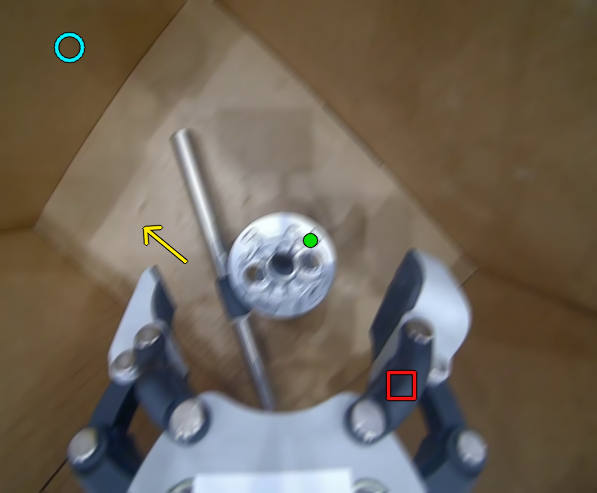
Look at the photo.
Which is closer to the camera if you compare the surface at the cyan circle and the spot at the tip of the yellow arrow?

Looks like the surface at the cyan circle.

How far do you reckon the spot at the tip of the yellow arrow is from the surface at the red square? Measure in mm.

They're about 197 millimetres apart.

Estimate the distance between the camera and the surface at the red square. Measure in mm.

Roughly 70 millimetres from the viewpoint.

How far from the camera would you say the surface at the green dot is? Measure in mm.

Approximately 150 millimetres.

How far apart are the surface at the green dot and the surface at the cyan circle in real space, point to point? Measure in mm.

~177 millimetres

